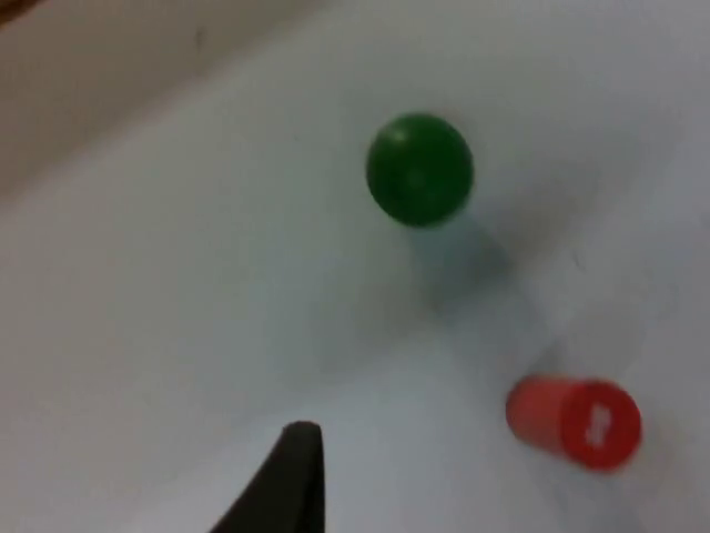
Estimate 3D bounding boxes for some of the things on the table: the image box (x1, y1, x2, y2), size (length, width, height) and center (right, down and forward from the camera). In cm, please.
1. red cylinder: [506, 375, 642, 471], [3.2, 2.8, 6.3], [7.8, 5.8, 25.6] cm

